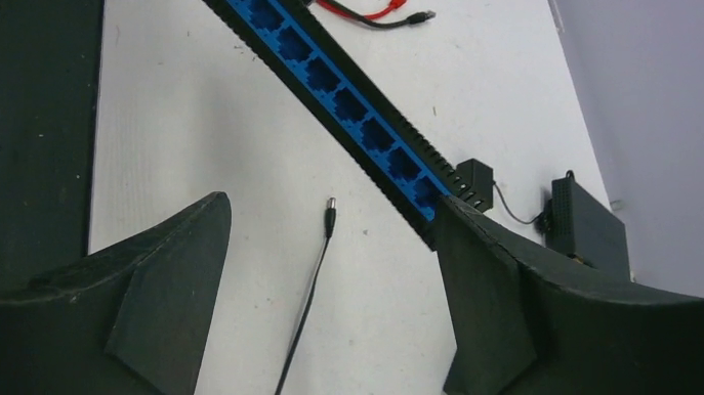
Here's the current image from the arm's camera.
Question: Guess how far the barrel plug near x=330, y=211 is from the lens. Report lengths in mm. Write numbers in words.
Answer: Three hundred eighty-seven millimetres.

Question: How far left or right should I steer the arm to line up with the barrel plug near x=330, y=211? Report lengths in mm. Write numbers in words.
Answer: Left five millimetres.

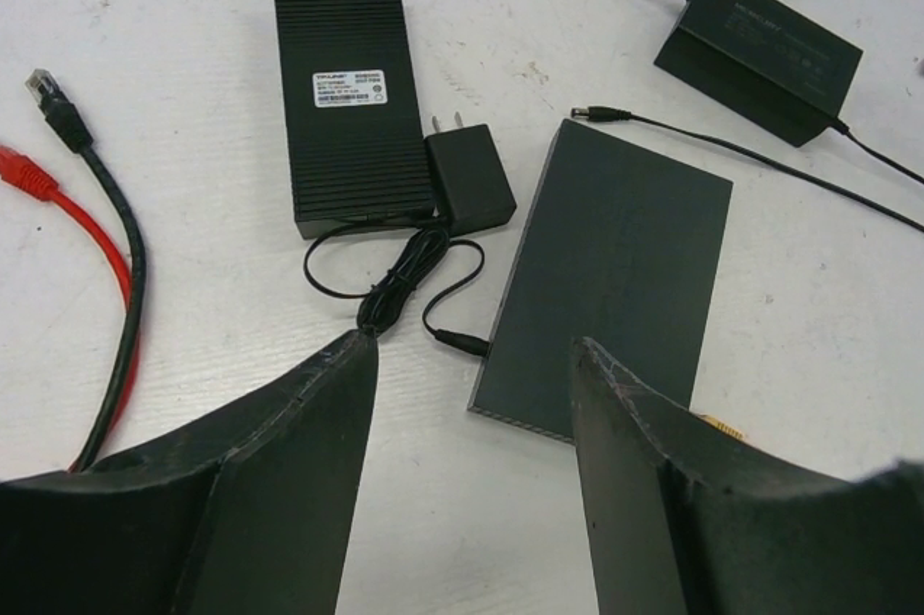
Question: Guess how far the switch is from the lens. Report lengths in mm. Write numbers in words.
Answer: Three hundred twelve millimetres.

Question: How far left or right should I steer the arm to line up with the ribbed black plastic adapter? Report lengths in mm. Write numbers in words.
Answer: Left seventy millimetres.

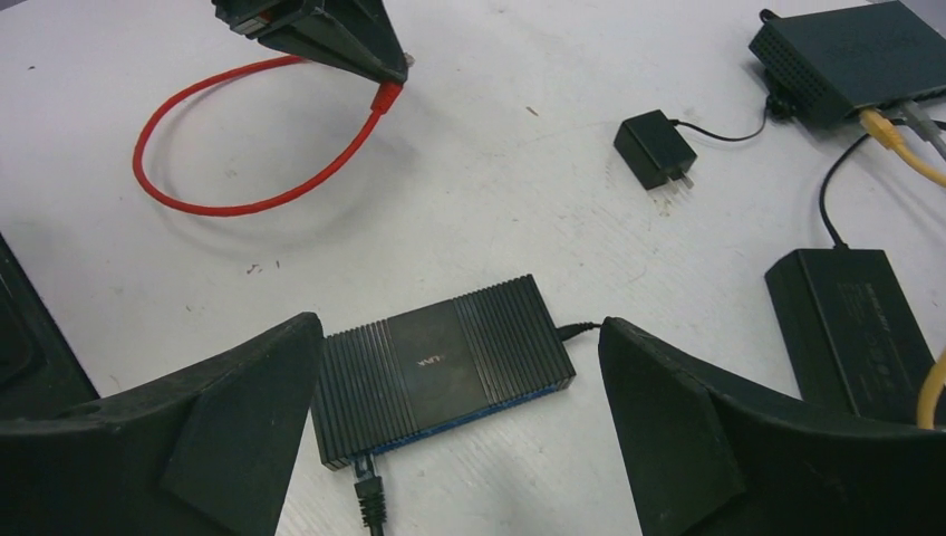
Question: Guess how far the black switch is from the lens. Report lengths in mm. Write numbers in words.
Answer: Two hundred sixty millimetres.

Question: How far left or right should I steer the arm to line up with the black switch? Report lengths in mm. Write numbers in words.
Answer: Left twelve millimetres.

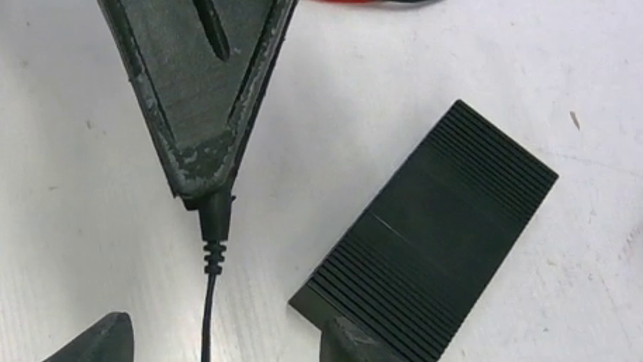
Question: Guess how far the switch near x=427, y=254 is from the lens. Report lengths in mm. Write numbers in words.
Answer: Two hundred seventy-nine millimetres.

Question: How far left or right should I steer the arm to line up with the switch near x=427, y=254? Report lengths in mm. Write numbers in words.
Answer: Right ninety millimetres.

